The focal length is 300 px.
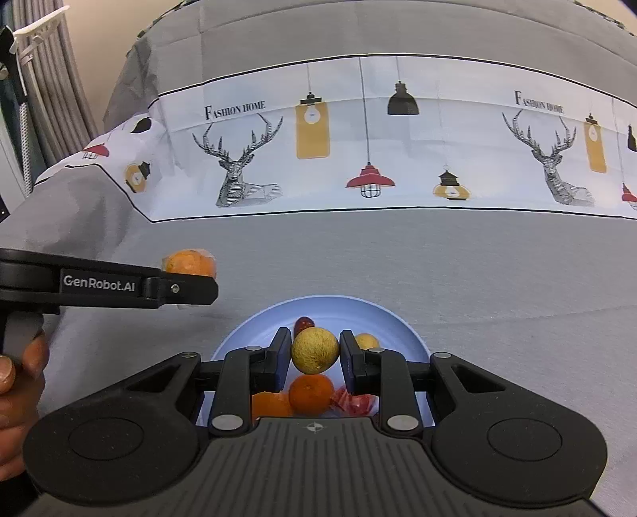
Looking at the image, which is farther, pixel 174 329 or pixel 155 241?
pixel 155 241

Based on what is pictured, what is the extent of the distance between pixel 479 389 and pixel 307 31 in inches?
24.15

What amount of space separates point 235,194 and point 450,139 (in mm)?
404

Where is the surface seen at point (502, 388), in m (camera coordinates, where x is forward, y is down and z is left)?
(0.066, 0.034, -0.052)

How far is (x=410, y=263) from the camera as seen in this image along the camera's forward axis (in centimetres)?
35.1

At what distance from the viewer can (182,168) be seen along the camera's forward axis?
22.99 inches

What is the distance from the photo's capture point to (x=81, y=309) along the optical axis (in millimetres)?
359

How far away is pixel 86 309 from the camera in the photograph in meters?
0.360

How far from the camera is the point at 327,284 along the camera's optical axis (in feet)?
1.133

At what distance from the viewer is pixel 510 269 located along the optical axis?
316 mm

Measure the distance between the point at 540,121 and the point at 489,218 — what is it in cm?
28.1

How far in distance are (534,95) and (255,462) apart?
678mm

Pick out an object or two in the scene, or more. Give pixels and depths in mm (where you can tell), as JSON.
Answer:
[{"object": "dark red fruit", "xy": [303, 323]}, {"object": "small yellow round fruit", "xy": [315, 350], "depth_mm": 124}, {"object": "pale blue plate", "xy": [331, 307], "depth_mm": 296}]

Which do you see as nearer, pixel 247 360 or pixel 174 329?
pixel 247 360

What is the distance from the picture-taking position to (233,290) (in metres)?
0.358

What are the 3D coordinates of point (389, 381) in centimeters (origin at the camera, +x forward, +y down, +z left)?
(7.8, 3.2, -2.1)

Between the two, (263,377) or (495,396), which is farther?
(263,377)

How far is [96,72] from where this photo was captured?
0.653m
